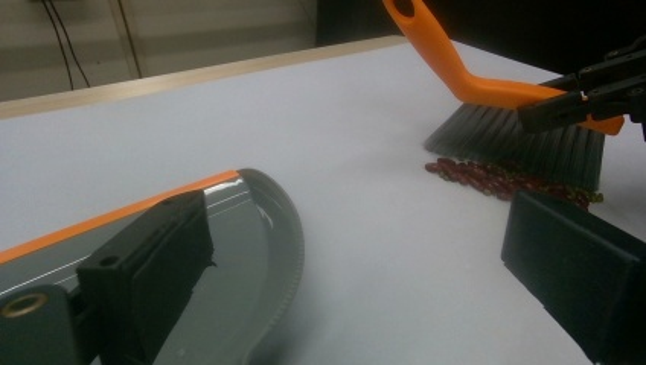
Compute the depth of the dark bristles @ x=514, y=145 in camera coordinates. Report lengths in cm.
32 centimeters

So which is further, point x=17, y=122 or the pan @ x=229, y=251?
Point x=17, y=122

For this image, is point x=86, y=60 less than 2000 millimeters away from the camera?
Yes

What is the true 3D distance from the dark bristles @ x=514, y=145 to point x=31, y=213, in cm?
40 centimeters

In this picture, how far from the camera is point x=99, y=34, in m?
1.15 meters

